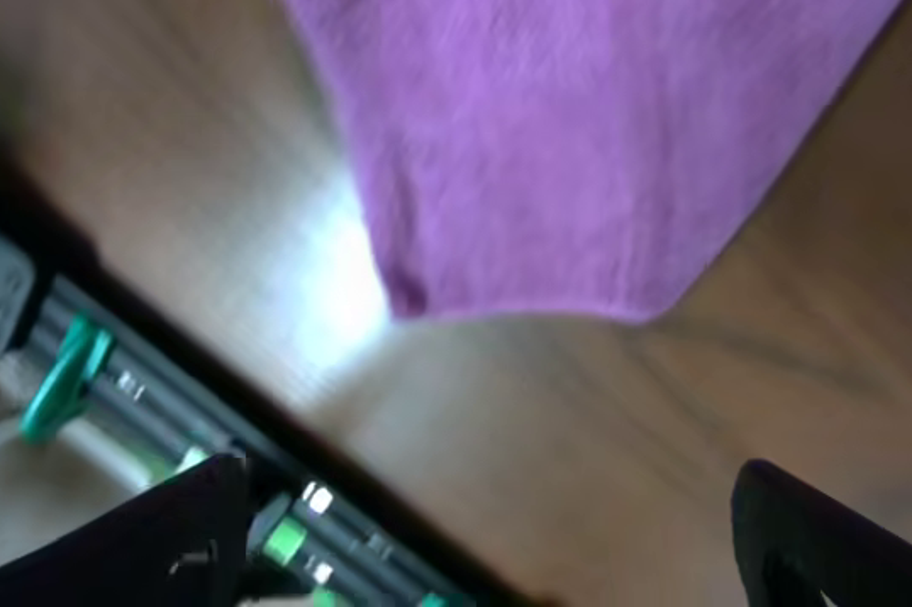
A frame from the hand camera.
Turning the camera which way, left or right, would succeed in moving the rail at pixel [134, 406] toward the centre of the frame?
left
Which direction in the camera image, left or right, would you advise sending the gripper so it ends up farther from the rail at pixel [134, 406]?
right
